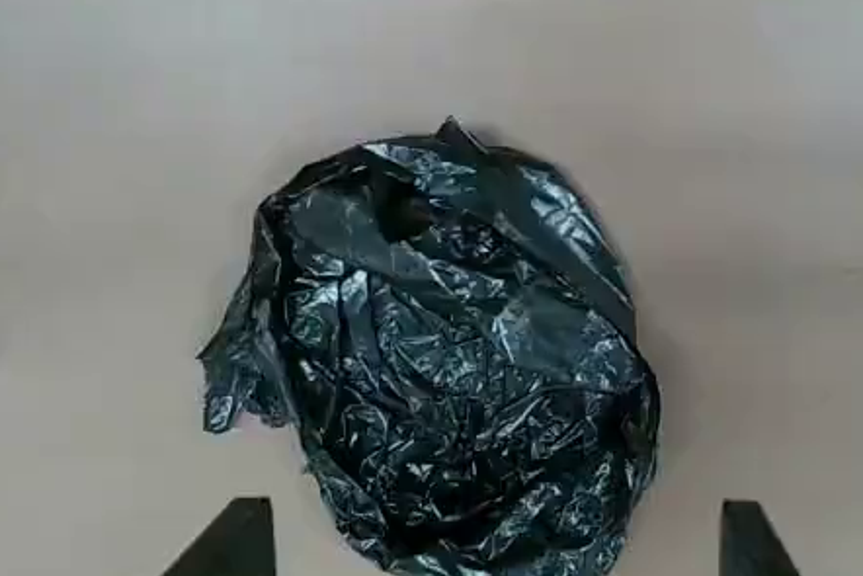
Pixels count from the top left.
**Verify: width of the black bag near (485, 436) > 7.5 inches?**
Yes

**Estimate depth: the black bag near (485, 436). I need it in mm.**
About 631 millimeters

